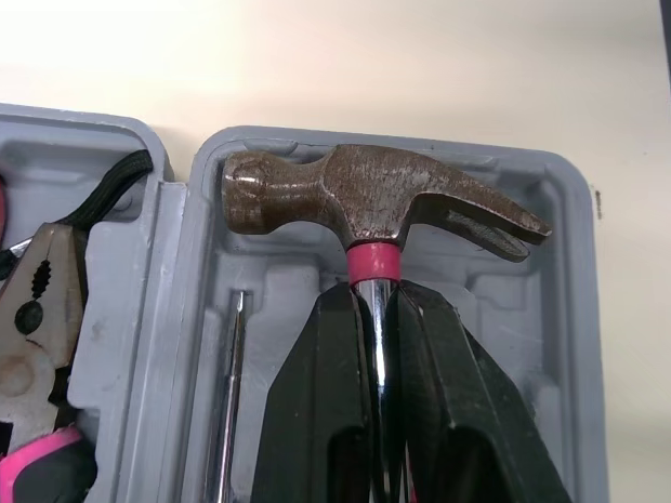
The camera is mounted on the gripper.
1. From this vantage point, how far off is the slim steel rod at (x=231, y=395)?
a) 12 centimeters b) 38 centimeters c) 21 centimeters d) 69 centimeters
a)
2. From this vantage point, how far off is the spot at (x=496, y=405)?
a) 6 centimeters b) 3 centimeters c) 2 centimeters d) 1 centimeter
a)
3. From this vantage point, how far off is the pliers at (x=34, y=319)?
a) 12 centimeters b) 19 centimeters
a)
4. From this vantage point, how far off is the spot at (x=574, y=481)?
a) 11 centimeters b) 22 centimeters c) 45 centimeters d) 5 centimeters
a)
